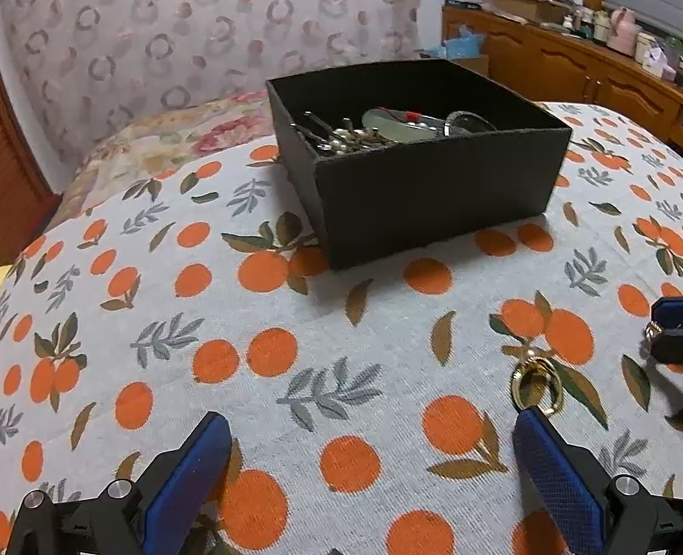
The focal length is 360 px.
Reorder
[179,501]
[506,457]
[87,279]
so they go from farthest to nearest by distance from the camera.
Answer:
[87,279] > [506,457] > [179,501]

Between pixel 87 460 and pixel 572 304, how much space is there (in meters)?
0.225

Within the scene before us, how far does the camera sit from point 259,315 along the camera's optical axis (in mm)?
147

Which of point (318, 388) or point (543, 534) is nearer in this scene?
point (543, 534)

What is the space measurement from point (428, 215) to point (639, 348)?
0.117m

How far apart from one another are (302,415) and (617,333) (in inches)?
5.52

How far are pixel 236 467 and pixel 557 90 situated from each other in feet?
5.683

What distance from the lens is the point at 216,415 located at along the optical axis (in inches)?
4.16

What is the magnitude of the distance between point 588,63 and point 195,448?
1659mm

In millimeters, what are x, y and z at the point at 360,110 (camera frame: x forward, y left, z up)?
(225, -11, 115)

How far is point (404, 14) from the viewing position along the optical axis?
1623 millimetres

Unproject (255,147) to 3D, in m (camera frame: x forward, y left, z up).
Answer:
(0.253, 0.066, 0.100)

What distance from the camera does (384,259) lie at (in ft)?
0.532

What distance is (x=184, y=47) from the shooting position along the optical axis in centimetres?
142.7

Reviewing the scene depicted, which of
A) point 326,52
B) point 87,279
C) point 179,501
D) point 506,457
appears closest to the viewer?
point 179,501

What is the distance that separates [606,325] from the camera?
0.126m

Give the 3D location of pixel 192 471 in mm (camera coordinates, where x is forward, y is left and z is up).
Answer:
(81, 43, -52)

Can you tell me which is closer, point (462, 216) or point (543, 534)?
point (543, 534)

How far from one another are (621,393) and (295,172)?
0.615 ft

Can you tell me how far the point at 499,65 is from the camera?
147.6cm

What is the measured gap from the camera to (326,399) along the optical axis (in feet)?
0.392

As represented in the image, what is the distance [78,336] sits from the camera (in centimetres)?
15.0

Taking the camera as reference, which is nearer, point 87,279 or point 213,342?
point 213,342
